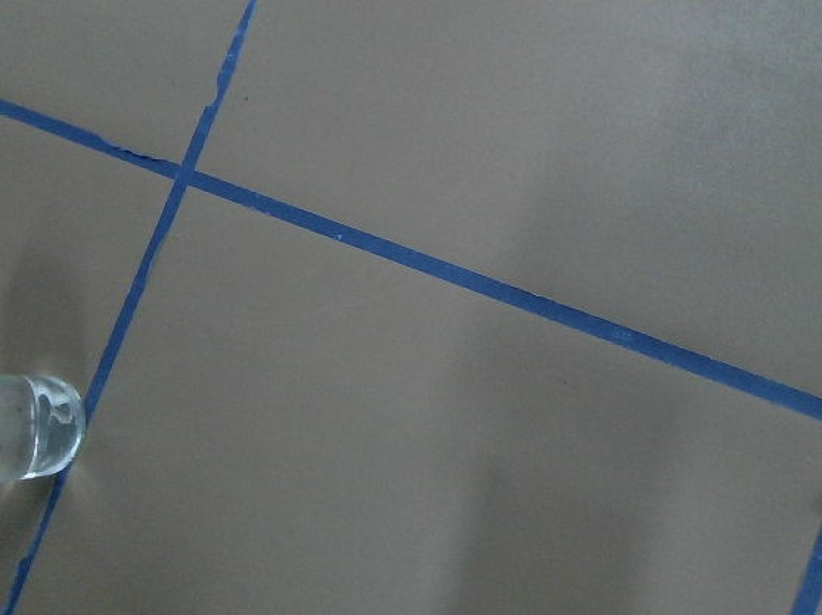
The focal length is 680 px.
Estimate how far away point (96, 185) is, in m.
0.435
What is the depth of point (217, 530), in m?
0.387
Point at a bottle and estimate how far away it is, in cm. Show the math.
Location: (40, 409)
Edges: (42, 376), (42, 475)
Size in the image = 475 - 376 = 99 px
True size ~ 5.7 cm
Depth = focal length * true size / size in the image = 680 * 5.7 / 99 = 39.2 cm
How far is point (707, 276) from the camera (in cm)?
34.6
